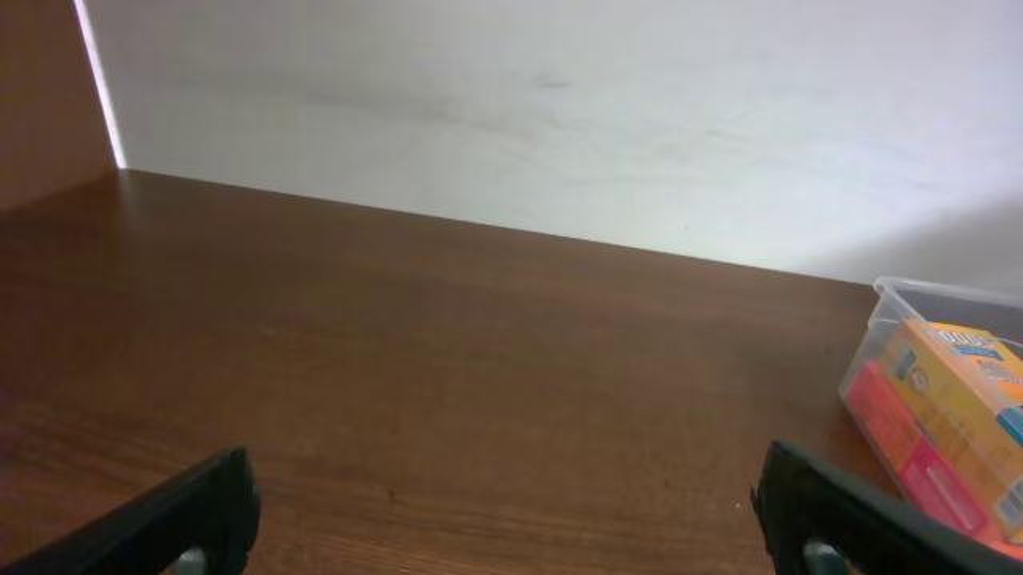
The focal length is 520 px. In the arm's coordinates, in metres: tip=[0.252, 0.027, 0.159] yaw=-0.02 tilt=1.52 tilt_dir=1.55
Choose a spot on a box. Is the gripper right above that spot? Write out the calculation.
Box: pixel (932, 385)
Going straight down, the gripper lands: below the image
Gap right in the image ≈ 0.279 m
Gap up in the image ≈ 0.188 m
Image right, in the arm's axes = (cos(yaw), sin(yaw)) = (cos(-0.02), sin(-0.02)) = (1.000, -0.020)
Image up, in the arm's axes = (-sin(yaw), cos(yaw)) = (0.020, 1.000)
Move = gap right * image right + gap up * image up = 0.279 * (1.000, -0.020) + 0.188 * (0.020, 1.000) = (0.283, 0.182) m
Target = tip + move = (0.252, 0.027) + (0.283, 0.182) = (0.535, 0.209) m
Distance to move = sqrt(0.283^2 + 0.182^2) = 0.336 m
Lined up (within 0.02 m)? 0.336 >= 0.02, so no
